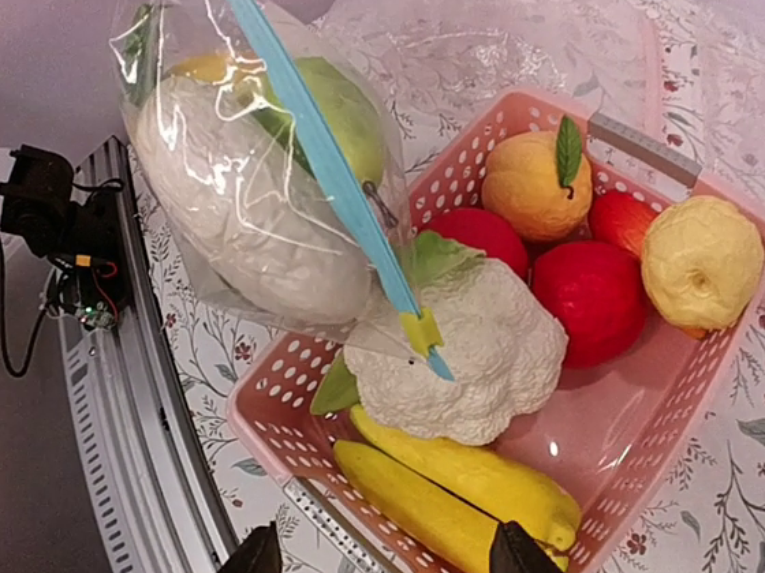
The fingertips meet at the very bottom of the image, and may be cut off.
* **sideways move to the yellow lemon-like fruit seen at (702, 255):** Right: 0.149 meters
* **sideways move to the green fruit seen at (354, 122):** Left: 0.010 meters
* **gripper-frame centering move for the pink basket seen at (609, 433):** Right: 0.146 meters; down: 0.097 meters
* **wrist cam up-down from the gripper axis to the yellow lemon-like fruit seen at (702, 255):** Up: 0.032 meters
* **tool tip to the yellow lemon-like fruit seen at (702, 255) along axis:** 0.110 meters
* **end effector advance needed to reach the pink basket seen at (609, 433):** 0.142 meters
